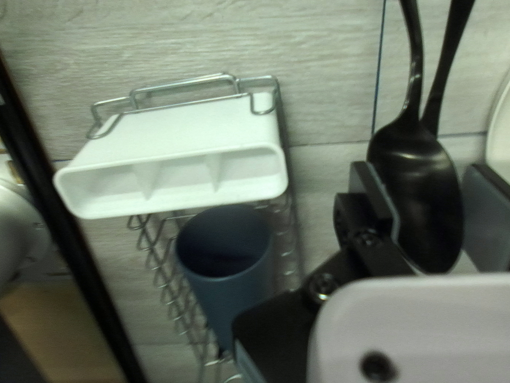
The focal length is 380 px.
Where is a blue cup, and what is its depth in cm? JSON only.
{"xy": [224, 239], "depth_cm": 38.9}
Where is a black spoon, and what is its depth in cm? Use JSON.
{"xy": [411, 143], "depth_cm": 15.3}
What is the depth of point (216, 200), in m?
0.268
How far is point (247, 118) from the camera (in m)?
0.273
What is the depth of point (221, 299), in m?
0.336
